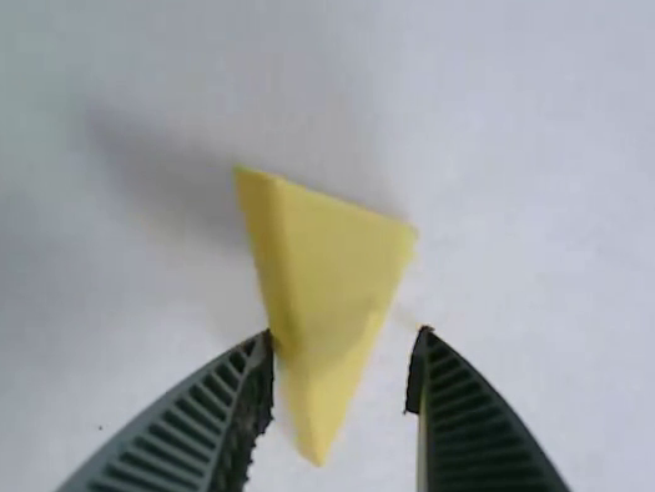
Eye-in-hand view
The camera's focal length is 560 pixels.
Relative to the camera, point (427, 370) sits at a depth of 11.5 cm.
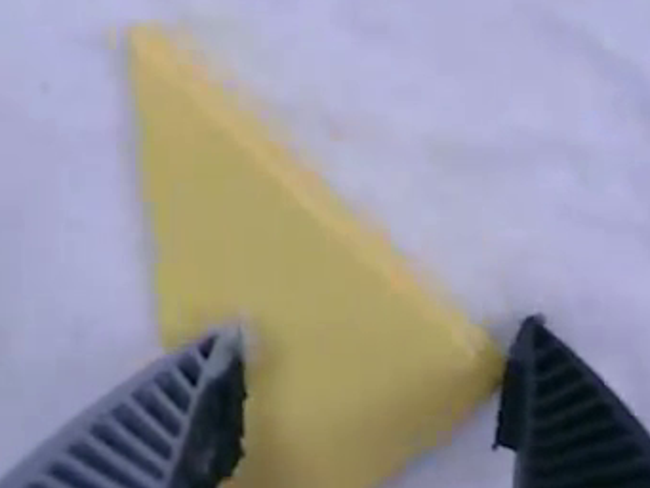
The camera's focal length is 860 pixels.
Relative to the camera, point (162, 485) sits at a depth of 9.5 cm.
